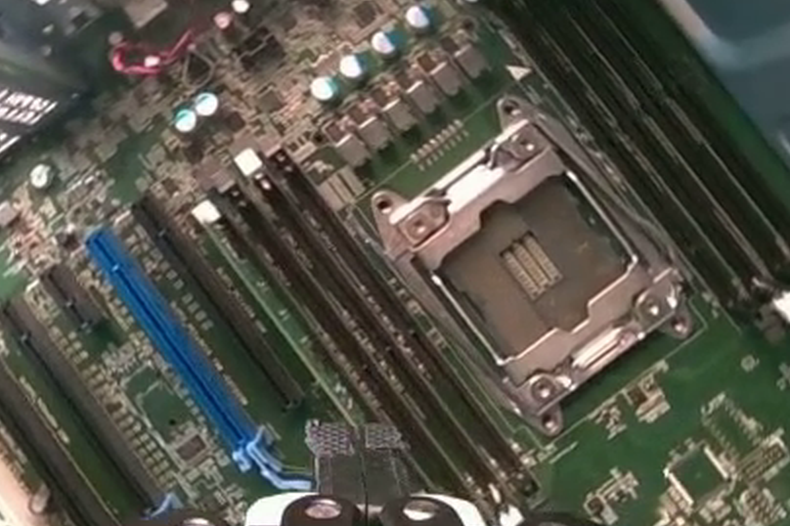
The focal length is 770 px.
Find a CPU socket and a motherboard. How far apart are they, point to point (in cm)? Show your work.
CPU socket: pixel (536, 263), depth ~ 27.0 cm
Motherboard: pixel (440, 194), depth ~ 26.9 cm
Gap across the image ~ 4.2 cm
Depth gap = 27.0 - 26.9 = 0.1 cm
Distance = sqrt(gap across the image**2 + depth gap**2) = sqrt(4.2**2 + 0.1**2) = 4.2 cm
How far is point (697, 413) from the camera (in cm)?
26.6
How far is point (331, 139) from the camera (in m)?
0.277
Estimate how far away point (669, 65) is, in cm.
26.9
